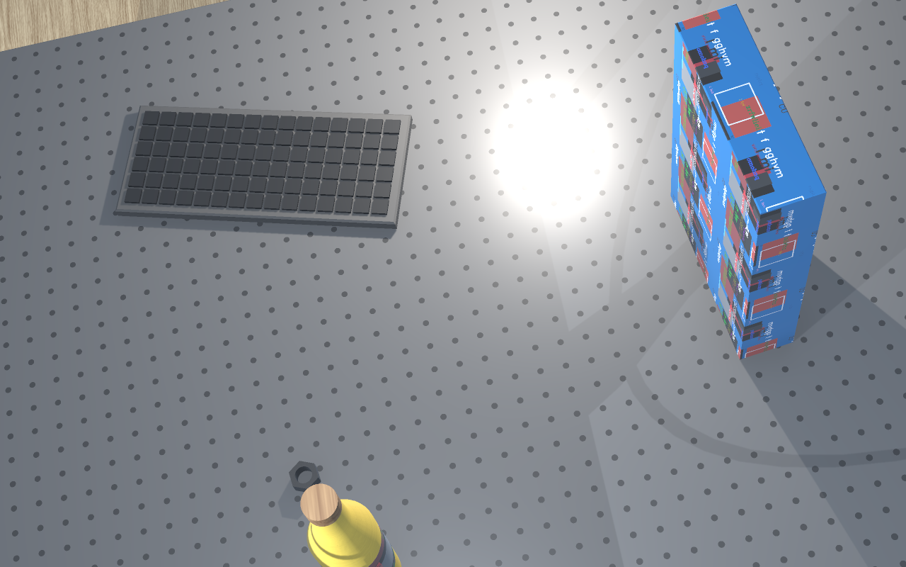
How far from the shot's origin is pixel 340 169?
1530 millimetres

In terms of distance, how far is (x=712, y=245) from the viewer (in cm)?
135.5

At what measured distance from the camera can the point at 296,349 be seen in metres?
1.464

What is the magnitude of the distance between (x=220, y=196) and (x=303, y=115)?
0.126 meters

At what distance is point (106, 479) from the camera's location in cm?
143.1

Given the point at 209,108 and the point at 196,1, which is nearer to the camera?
the point at 209,108

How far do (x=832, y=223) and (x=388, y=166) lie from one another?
0.452 metres

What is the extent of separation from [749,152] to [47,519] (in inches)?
29.82

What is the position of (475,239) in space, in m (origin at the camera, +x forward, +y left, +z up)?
(1.492, -0.023, 0.044)

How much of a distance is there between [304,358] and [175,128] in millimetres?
305

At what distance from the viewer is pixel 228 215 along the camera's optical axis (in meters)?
1.524

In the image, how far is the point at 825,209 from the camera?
1458 mm

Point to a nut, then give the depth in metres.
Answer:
(299, 470), 1.402 metres

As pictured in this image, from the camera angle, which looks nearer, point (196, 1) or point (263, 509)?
point (263, 509)

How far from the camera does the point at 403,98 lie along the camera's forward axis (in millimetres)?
1574

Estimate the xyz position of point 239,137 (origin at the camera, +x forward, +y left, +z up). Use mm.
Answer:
(1559, 227, 155)

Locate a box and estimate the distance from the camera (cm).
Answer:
(742, 181), 115.7 cm

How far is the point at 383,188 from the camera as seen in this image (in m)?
1.510

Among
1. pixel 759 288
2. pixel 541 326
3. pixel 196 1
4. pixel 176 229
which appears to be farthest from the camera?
pixel 196 1
